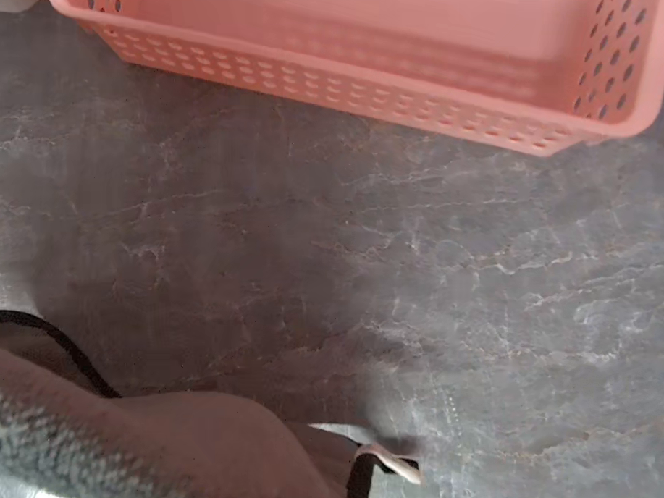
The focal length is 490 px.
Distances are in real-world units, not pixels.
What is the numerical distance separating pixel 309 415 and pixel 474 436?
11.0 cm

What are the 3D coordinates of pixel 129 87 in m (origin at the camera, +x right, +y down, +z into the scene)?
(-0.153, -0.113, 0.352)

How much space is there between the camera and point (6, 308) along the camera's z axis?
332 millimetres

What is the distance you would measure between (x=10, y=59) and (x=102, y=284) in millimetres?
182

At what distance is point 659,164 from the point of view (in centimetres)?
36.5

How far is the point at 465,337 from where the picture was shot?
13.72 inches

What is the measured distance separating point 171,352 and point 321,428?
0.383ft

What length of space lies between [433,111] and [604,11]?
0.406ft

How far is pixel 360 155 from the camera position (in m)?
0.36

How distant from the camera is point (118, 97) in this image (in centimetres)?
35.1

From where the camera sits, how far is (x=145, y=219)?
344mm

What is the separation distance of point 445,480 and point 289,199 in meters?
0.21

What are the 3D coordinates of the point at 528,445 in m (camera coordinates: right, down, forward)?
(0.127, 0.122, 0.344)

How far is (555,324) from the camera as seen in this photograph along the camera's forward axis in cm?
35.2

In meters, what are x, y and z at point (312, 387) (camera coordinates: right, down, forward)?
(-0.016, 0.091, 0.340)

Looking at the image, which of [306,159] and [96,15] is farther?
[306,159]

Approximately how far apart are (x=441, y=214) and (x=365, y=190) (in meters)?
0.05

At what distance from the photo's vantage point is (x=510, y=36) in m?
0.37

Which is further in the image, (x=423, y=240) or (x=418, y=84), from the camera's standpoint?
(x=423, y=240)

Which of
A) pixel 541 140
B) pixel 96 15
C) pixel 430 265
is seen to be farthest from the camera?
pixel 430 265

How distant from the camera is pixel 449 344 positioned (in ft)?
1.14

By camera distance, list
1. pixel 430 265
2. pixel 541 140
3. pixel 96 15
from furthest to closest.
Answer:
pixel 430 265, pixel 541 140, pixel 96 15
